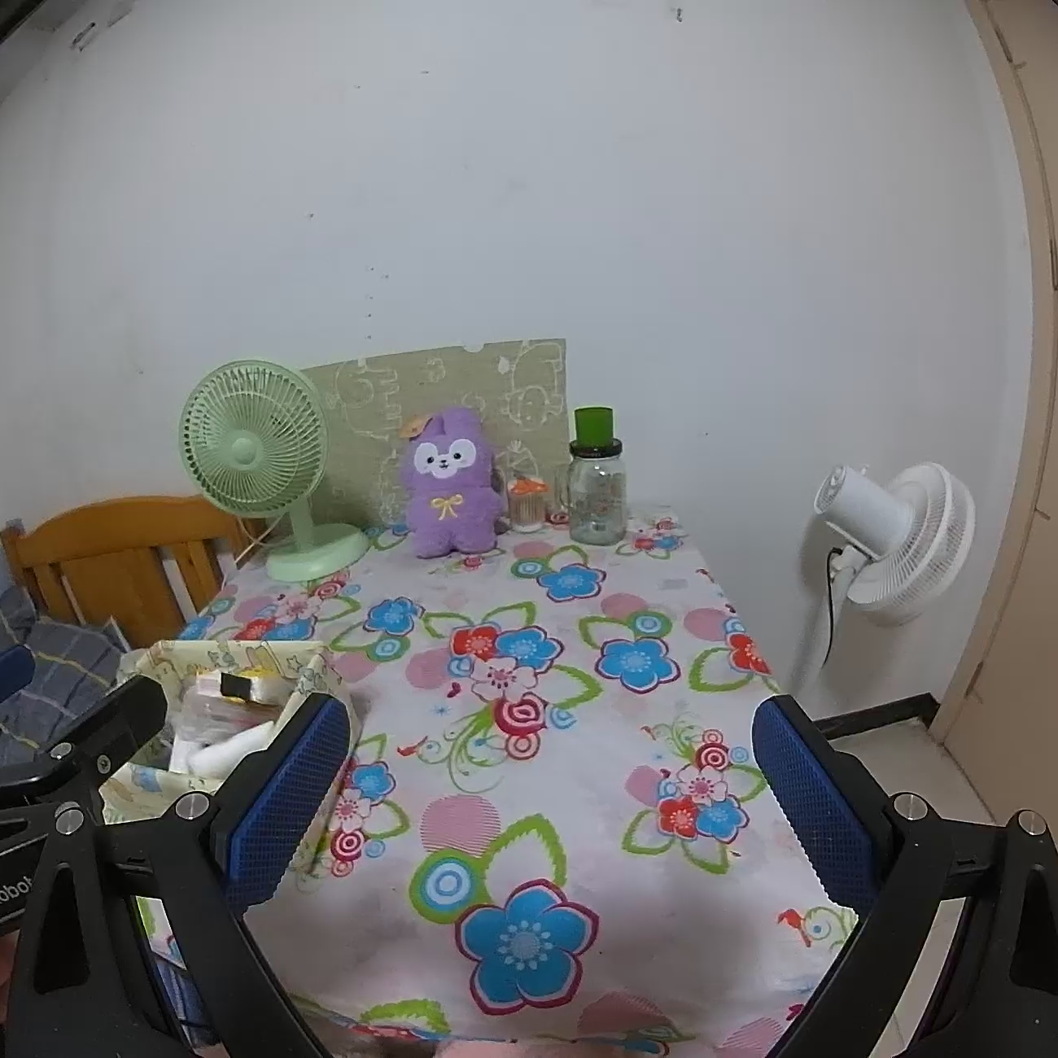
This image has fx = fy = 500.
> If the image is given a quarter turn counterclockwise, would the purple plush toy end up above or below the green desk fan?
above
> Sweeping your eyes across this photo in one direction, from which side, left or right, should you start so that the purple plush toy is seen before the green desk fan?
right
